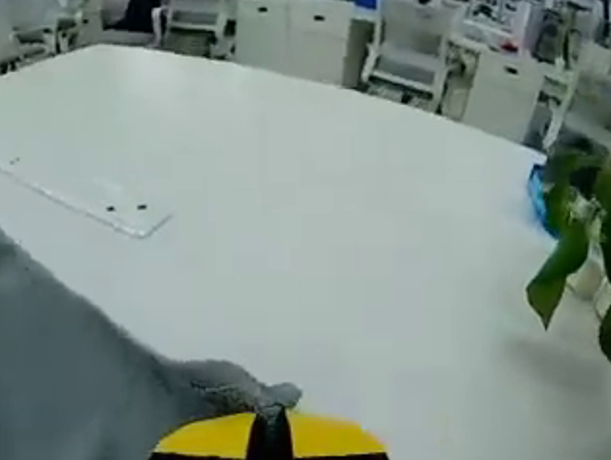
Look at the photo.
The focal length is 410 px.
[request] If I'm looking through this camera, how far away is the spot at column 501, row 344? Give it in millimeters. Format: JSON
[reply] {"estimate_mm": 329}
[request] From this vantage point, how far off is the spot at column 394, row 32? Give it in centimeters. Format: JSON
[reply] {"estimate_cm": 238.7}
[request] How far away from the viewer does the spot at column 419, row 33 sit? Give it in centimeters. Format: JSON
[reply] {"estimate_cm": 233.4}
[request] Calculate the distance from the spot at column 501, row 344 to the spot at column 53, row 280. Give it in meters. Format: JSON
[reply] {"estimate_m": 0.402}
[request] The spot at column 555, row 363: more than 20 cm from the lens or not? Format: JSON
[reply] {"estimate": true}
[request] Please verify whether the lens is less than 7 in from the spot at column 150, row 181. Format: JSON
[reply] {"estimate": false}
